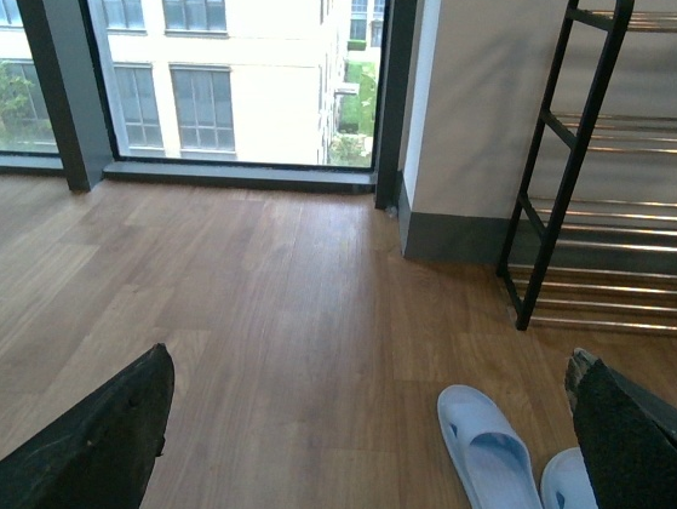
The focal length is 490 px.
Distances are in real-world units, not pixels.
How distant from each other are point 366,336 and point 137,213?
755mm

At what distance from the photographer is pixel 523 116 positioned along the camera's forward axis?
87.0cm

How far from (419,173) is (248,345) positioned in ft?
1.52

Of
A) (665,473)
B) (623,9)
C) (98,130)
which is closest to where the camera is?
(665,473)

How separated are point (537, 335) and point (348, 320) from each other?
0.34m

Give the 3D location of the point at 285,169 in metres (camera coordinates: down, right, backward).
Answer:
(-0.264, -0.166, -1.496)

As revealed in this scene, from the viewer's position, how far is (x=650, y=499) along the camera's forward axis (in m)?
0.08

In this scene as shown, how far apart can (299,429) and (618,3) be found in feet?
2.21

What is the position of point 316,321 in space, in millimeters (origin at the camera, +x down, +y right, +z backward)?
(123, -40, -884)

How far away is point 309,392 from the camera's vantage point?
74.4cm

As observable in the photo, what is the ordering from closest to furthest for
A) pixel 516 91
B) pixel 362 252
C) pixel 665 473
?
pixel 665 473 → pixel 516 91 → pixel 362 252

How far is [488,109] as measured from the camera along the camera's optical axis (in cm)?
87.1

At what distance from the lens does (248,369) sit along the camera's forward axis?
2.565 ft

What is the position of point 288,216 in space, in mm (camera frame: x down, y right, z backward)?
(-100, -131, -1269)

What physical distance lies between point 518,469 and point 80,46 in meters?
1.45

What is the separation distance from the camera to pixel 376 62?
1380 mm

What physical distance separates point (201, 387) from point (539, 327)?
0.60m

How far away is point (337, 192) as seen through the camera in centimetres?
141.3

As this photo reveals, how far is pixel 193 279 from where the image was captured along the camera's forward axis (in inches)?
39.32

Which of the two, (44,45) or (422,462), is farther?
(44,45)

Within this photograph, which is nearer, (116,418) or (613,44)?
(116,418)

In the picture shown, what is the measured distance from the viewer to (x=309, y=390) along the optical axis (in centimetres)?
74.6

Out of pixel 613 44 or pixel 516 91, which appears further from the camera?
pixel 516 91
